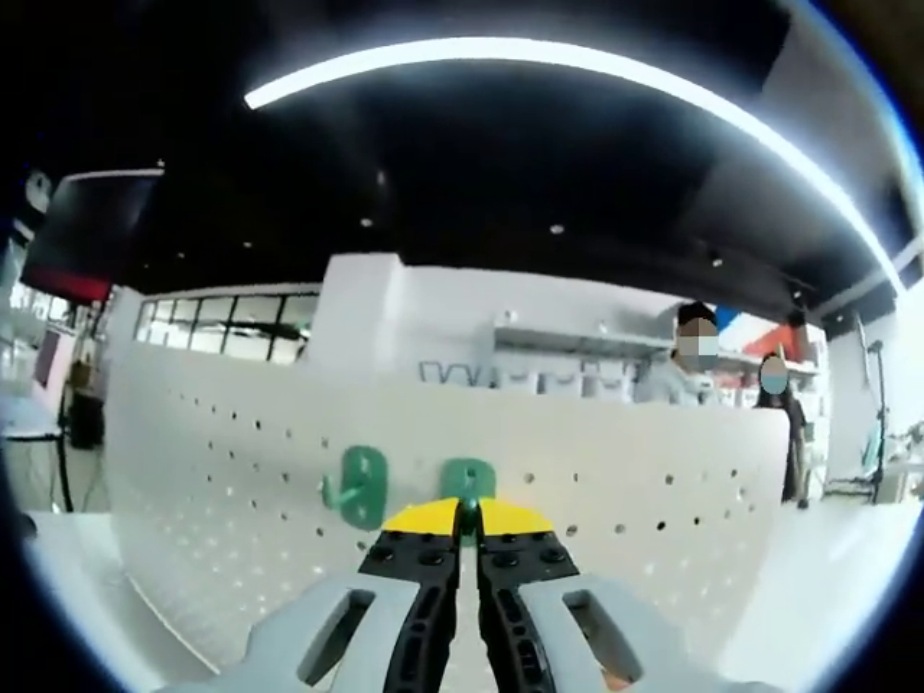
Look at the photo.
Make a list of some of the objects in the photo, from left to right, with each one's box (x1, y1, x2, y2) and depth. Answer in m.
1. green plastic hook: [321, 446, 388, 531]; 0.135 m
2. green plastic hook: [440, 458, 497, 546]; 0.134 m
3. white wall shelf: [494, 325, 819, 377]; 2.308 m

